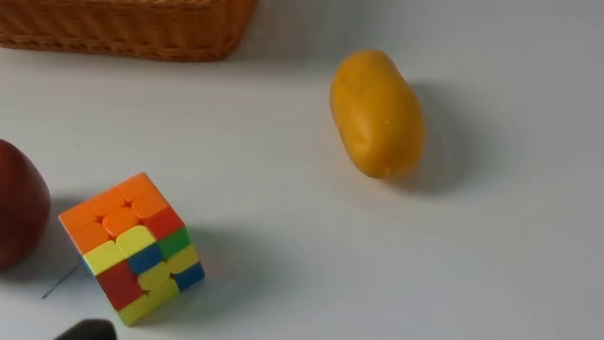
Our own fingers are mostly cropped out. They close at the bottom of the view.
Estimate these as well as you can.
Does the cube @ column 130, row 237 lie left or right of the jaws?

Pretty sure it's left.

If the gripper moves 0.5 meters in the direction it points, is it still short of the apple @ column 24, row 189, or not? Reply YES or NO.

NO

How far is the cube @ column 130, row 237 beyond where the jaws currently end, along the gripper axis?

That'd be 244 millimeters.

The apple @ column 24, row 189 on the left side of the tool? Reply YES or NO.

YES

